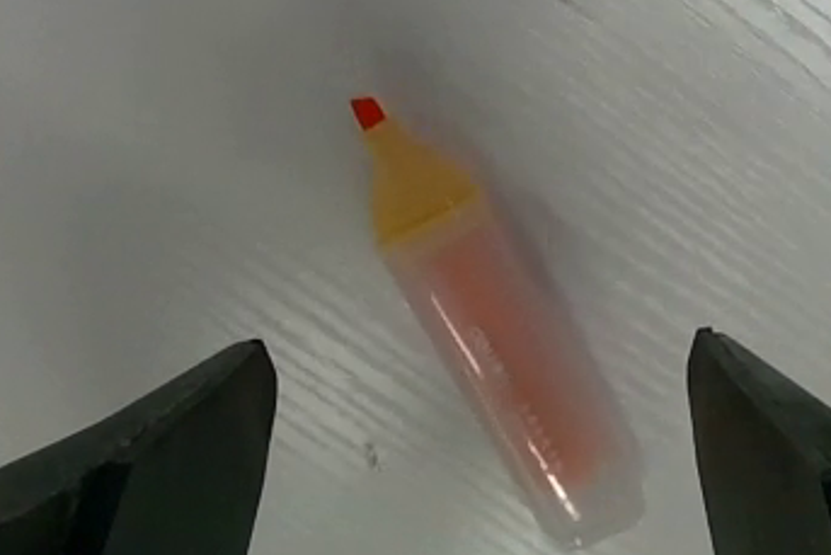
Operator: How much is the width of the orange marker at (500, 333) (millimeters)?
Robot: 25 mm
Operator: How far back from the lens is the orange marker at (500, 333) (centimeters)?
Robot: 19.6 cm
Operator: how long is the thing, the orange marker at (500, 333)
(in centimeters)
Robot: 10.9 cm
